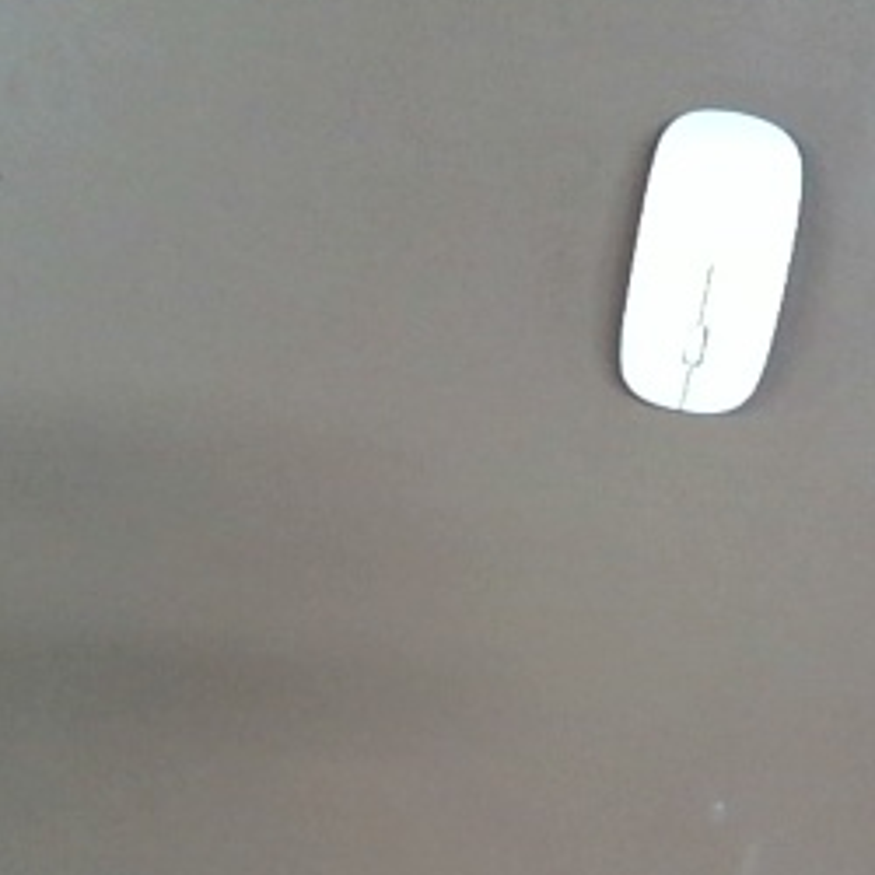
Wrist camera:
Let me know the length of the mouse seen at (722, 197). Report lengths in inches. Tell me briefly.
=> The estimate for the length of the mouse seen at (722, 197) is 4 inches.
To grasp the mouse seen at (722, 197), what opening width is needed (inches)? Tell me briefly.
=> The physical width of the mouse seen at (722, 197) comes out to 2 inches.
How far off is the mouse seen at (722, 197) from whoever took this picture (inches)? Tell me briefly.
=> In this image, the depth of the mouse seen at (722, 197) is roughly 20 inches.
